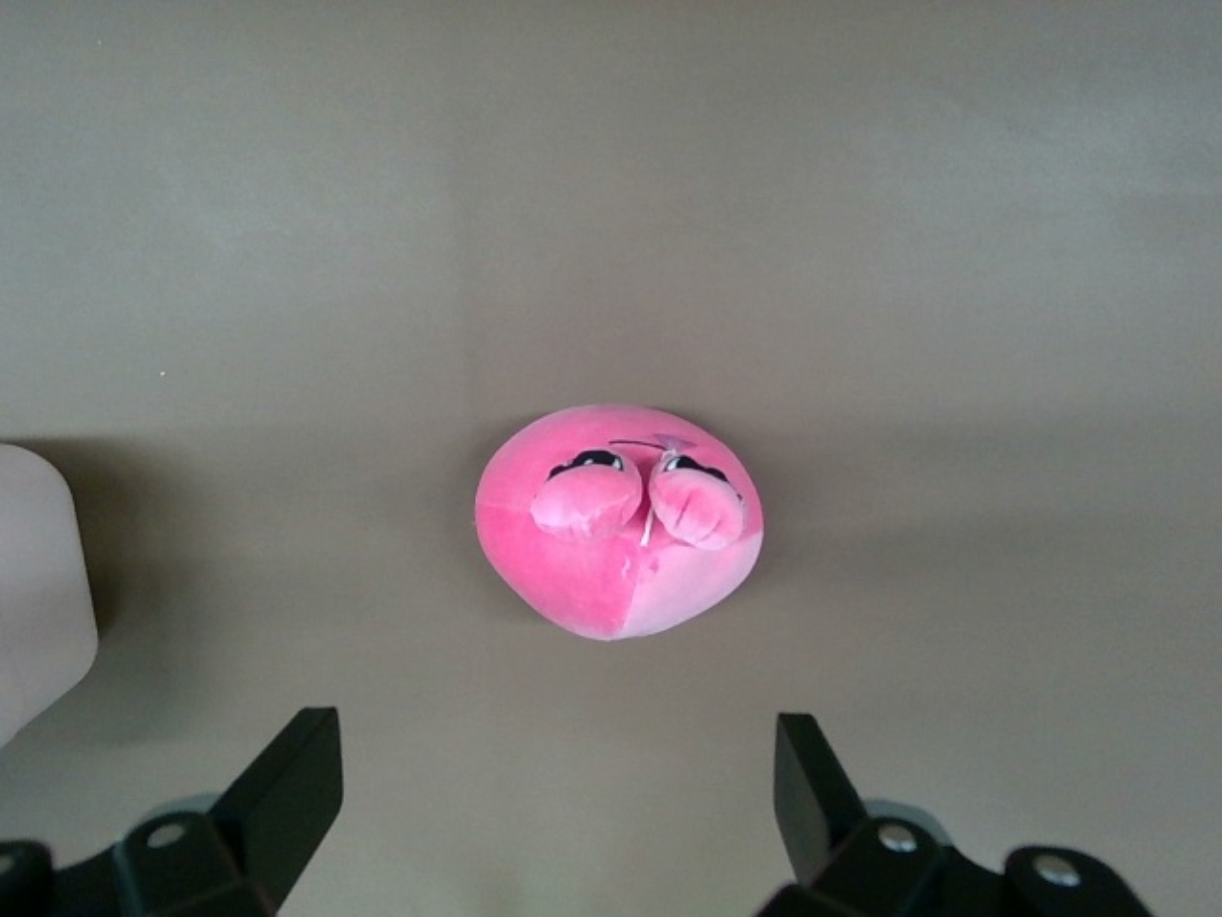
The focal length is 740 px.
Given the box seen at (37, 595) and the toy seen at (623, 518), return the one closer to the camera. toy
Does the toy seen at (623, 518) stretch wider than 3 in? yes
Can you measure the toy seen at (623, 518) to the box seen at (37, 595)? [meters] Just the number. 0.425
